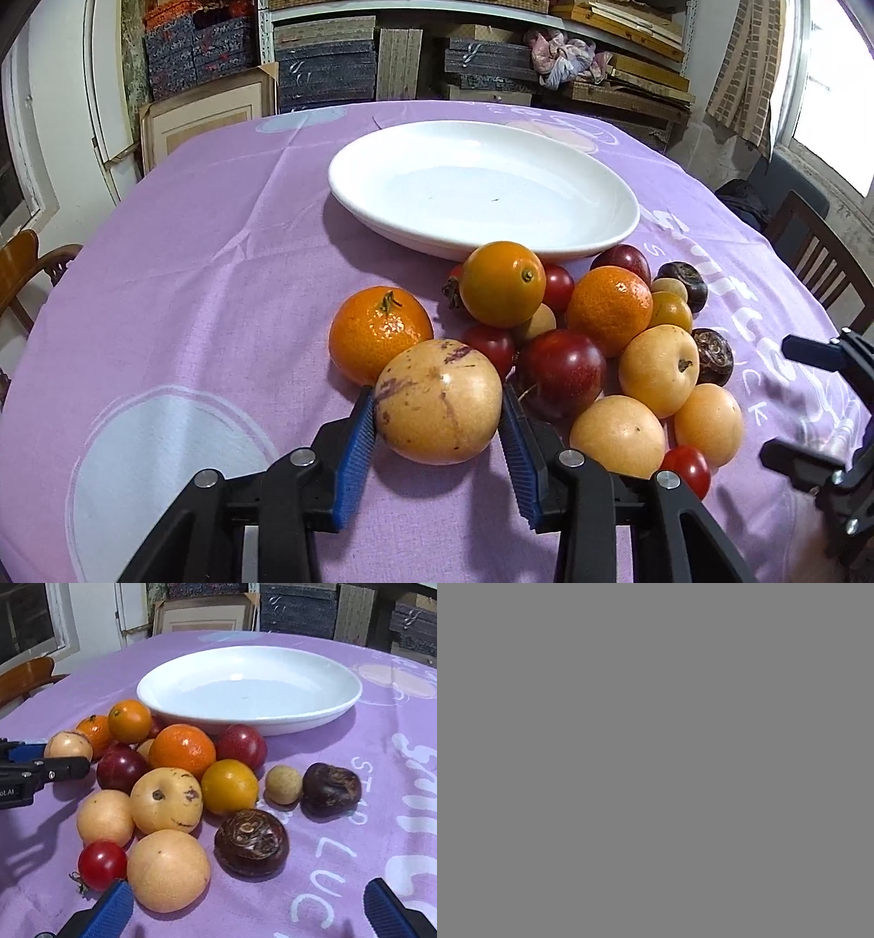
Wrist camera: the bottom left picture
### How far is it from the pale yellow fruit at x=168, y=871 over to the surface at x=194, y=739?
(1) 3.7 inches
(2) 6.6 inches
1

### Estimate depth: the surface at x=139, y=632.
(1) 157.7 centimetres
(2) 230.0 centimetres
1

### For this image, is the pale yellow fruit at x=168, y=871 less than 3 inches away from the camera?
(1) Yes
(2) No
2

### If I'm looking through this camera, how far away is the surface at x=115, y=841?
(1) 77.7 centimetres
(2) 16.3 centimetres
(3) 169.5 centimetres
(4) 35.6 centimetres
2

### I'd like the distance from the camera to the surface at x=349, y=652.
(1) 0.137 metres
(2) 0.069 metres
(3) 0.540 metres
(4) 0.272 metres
3

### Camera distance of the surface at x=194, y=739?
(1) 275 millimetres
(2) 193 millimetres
2

